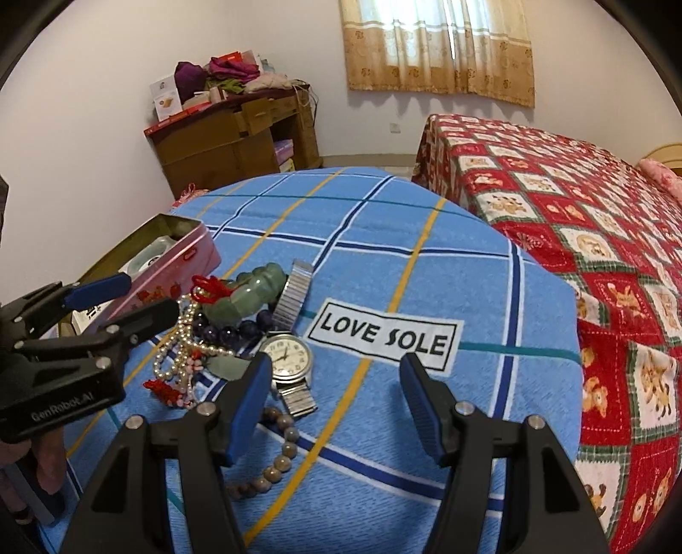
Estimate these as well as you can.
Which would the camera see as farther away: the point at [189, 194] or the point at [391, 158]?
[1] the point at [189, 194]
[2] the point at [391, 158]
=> 2
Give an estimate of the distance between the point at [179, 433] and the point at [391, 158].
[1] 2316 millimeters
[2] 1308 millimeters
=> 1
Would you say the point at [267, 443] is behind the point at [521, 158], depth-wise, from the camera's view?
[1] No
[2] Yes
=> 1
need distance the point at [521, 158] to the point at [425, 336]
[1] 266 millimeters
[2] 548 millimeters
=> 2
